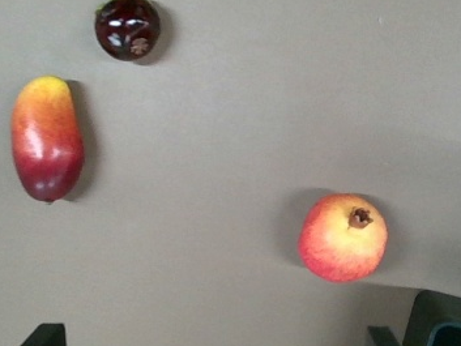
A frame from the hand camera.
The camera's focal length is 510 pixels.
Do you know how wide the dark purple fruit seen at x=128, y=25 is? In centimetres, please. It measures about 6.0 centimetres.
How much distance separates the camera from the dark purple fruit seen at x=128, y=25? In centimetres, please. I'd estimate 45.5 centimetres.
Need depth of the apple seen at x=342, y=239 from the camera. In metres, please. About 0.423 metres from the camera.
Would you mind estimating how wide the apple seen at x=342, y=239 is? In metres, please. Probably around 0.070 metres.
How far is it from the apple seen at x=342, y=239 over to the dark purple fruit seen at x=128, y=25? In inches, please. About 10.5 inches.
